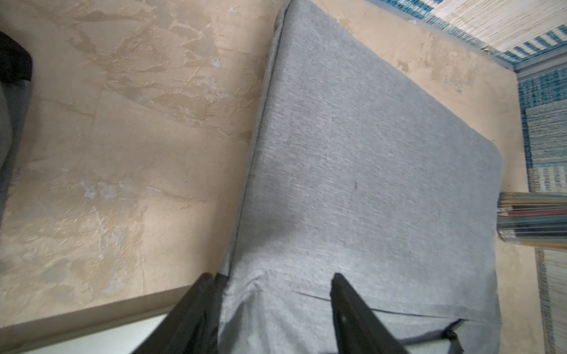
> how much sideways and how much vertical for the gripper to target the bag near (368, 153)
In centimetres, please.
About 7.7 centimeters to the right and 2.7 centimeters up.
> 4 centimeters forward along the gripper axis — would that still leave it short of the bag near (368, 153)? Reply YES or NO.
YES
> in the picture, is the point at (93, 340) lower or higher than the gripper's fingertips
The point at (93, 340) is lower in the picture.
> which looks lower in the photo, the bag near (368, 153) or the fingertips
In the photo, the fingertips appear lower than the bag near (368, 153).
